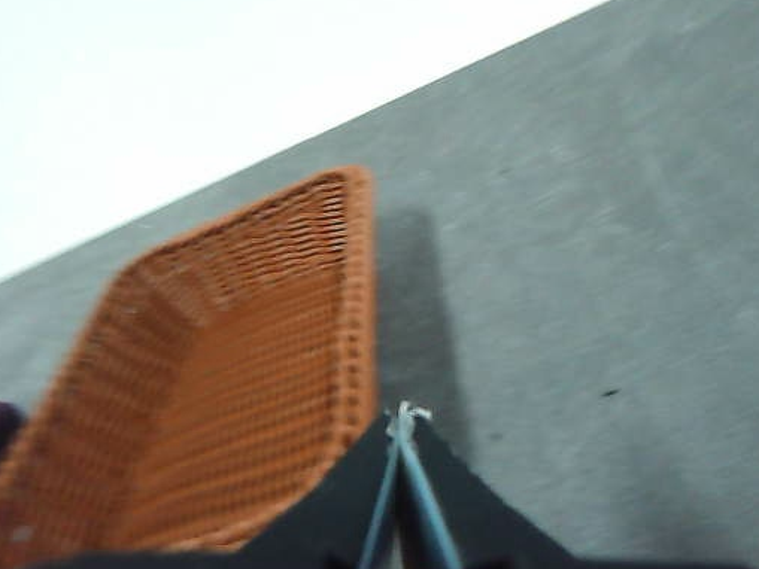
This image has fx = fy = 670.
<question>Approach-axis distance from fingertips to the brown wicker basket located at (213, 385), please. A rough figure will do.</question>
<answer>24 cm</answer>
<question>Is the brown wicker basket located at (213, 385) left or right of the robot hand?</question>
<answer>left</answer>
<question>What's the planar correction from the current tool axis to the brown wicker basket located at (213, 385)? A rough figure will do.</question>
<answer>left 11 cm, then down 12 cm</answer>
